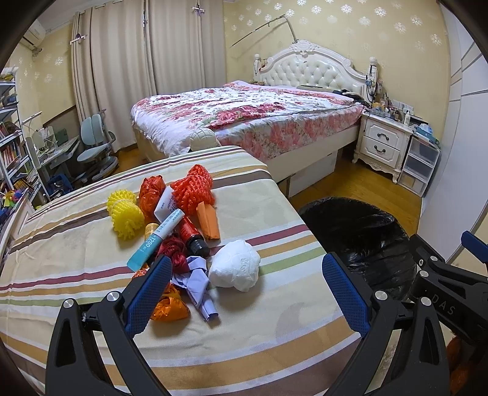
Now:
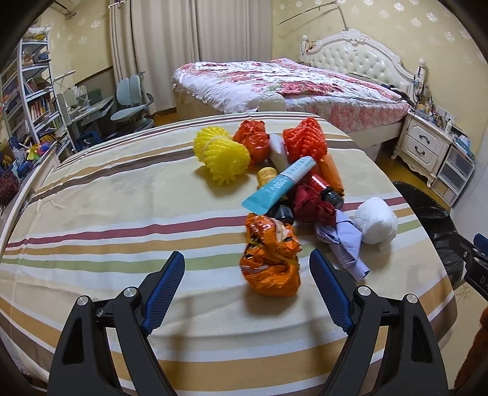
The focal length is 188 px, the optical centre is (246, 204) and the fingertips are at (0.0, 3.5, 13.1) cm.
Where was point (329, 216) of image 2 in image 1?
[175, 267]
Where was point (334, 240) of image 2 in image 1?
[183, 286]
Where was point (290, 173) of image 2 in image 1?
[159, 230]
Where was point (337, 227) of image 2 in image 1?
[191, 273]
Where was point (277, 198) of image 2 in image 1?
[149, 254]
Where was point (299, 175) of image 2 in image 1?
[167, 230]
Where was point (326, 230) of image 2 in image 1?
[178, 277]
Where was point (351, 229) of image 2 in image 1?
[199, 276]
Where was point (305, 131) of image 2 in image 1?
[189, 180]
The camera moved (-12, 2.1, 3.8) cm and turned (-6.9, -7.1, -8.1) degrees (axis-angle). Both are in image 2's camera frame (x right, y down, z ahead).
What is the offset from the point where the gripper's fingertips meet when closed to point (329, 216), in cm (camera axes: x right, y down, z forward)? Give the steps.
In image 1: (175, 267)
Lens distortion: too large to triangulate
Depth ~ 14.1 cm
Right of the camera ~ 6.7 cm
Down from the camera ~ 0.9 cm
Offset = (right, down, depth) - fingertips = (6.7, 0.9, 14.1) - (0.0, 3.5, 13.1) = (6.7, -2.6, 1.0) cm
Between the fingers? no
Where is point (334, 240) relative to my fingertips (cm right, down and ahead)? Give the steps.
In image 1: (183, 286)
Lens distortion: too large to triangulate
Depth ~ 13.7 cm
Right of the camera ~ 7.0 cm
Down from the camera ~ 2.8 cm
Offset = (right, down, depth) - fingertips = (7.0, 2.8, 13.7) - (0.0, 3.5, 13.1) = (7.0, -0.7, 0.6) cm
Between the fingers? no
